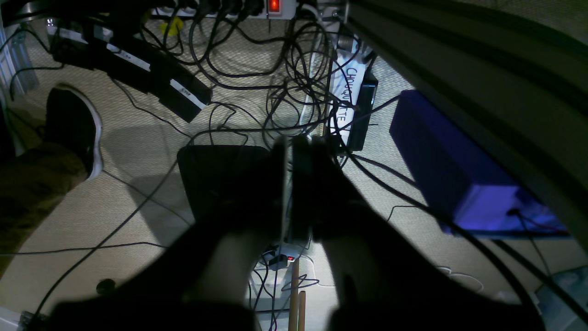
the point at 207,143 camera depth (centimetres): 60.5
